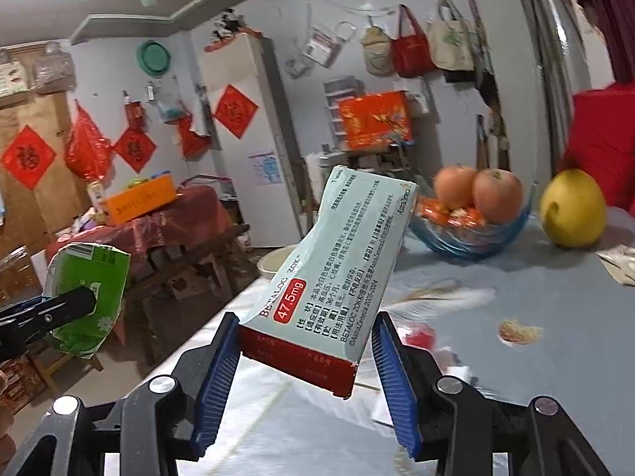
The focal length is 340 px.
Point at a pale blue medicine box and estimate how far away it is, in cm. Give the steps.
Position in the image: (334, 279)
Opposite edges: (286, 259), (384, 293)
Span in the image = √((384 - 286)² + (293 - 259)²) = 104 px
Real span ≈ 3.9 cm
Depth = focal length × real span / span in the image = 340 × 3.9 / 104 = 12.8 cm
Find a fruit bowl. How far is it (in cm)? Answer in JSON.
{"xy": [466, 241], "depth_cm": 50.0}
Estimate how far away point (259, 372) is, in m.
0.396
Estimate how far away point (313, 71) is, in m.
2.451
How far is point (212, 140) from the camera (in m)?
2.939
